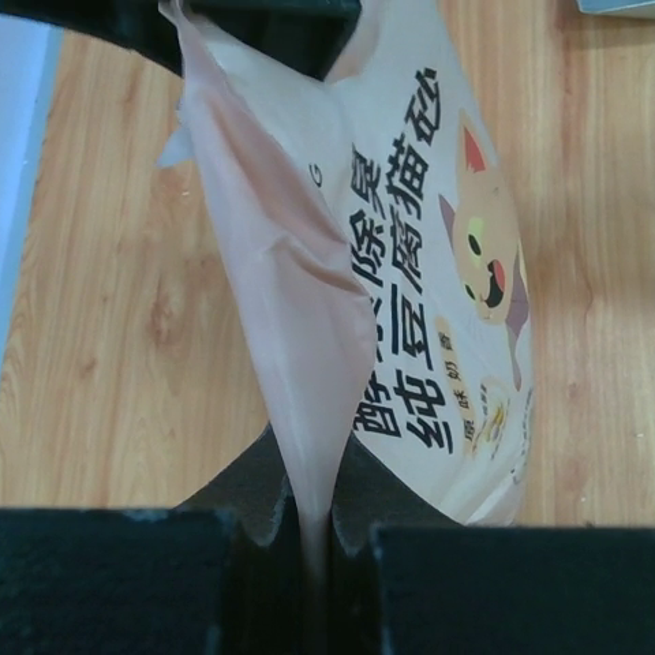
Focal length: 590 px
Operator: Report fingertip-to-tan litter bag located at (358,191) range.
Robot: 0.078 metres.
